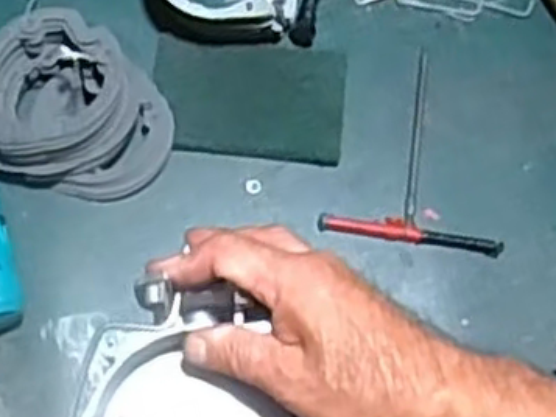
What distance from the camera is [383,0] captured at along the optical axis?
0.77m

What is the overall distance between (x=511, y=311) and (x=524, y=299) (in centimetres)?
1.3

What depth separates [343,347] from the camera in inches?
17.36

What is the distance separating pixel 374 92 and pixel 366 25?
0.06 meters

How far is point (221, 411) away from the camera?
1.695ft

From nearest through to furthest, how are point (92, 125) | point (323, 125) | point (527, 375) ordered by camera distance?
point (527, 375), point (92, 125), point (323, 125)

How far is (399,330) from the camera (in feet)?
1.47

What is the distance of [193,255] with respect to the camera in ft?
1.58

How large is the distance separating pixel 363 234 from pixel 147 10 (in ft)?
0.79

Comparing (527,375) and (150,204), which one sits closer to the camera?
(527,375)

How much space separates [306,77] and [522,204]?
0.607 ft

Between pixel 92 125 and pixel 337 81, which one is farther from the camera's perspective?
pixel 337 81

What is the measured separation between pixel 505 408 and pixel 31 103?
0.43 m

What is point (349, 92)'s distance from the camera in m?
0.74

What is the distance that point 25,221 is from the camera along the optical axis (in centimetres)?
69.9

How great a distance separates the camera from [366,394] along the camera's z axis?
43.6 cm

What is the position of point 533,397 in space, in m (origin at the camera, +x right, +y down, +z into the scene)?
(0.105, 0.078, 0.414)

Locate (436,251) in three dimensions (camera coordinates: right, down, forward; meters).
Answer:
(0.114, 0.031, 0.720)

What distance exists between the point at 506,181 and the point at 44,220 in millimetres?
343

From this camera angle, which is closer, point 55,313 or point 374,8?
point 55,313

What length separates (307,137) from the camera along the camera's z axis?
728mm

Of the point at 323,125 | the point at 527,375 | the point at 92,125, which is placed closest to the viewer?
the point at 527,375

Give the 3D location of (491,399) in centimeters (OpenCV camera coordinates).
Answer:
(8.8, 7.9, 41.7)
